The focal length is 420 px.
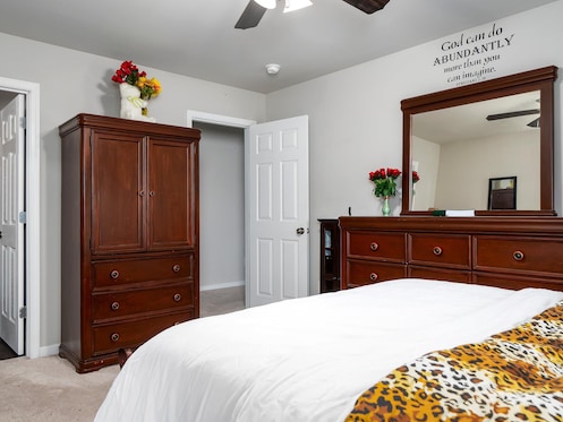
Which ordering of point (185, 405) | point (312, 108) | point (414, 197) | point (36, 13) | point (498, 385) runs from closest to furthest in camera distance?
point (498, 385) → point (185, 405) → point (36, 13) → point (414, 197) → point (312, 108)

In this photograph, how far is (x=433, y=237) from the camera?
2889 millimetres

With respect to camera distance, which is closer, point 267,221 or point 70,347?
point 70,347

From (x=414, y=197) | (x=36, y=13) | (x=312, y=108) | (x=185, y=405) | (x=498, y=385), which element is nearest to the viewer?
(x=498, y=385)

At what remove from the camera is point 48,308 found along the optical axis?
3.24 metres

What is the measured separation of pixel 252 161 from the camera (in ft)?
15.2

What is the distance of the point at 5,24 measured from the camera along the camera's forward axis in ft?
9.48

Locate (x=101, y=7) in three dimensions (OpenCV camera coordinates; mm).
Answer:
(-1190, -1346, 2700)

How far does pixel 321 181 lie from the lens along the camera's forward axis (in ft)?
14.2

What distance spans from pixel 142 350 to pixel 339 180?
124 inches

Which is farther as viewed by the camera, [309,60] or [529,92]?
[309,60]

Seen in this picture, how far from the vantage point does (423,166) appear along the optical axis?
137 inches

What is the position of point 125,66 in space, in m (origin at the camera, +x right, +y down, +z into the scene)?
(-1.25, -1.16, 3.28)

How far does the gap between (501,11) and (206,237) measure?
4259mm

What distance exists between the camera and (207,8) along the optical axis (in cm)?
276

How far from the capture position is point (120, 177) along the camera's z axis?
310cm

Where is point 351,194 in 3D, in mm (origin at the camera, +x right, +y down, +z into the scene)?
(660, -161, 4038)

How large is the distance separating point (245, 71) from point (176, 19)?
1.22 metres

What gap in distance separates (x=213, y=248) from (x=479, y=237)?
3.99m

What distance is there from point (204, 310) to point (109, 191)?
2.08 meters

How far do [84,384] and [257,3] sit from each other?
8.29 ft

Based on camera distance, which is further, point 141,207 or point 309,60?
point 309,60

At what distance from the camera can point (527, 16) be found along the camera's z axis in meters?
2.98
